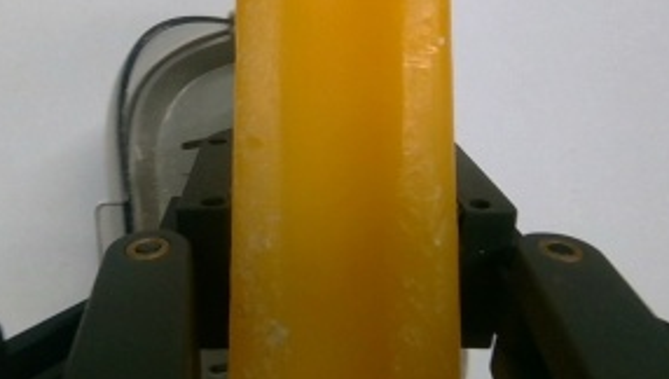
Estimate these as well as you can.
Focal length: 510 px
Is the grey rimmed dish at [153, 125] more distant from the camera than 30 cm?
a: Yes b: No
b

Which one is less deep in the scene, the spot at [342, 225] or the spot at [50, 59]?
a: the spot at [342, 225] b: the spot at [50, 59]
a

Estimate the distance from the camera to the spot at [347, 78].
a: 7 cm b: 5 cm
a

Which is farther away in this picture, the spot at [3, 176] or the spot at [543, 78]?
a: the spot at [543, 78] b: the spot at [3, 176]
a

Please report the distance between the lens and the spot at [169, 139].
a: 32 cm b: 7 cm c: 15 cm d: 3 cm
c

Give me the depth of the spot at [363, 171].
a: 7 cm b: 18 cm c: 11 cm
a

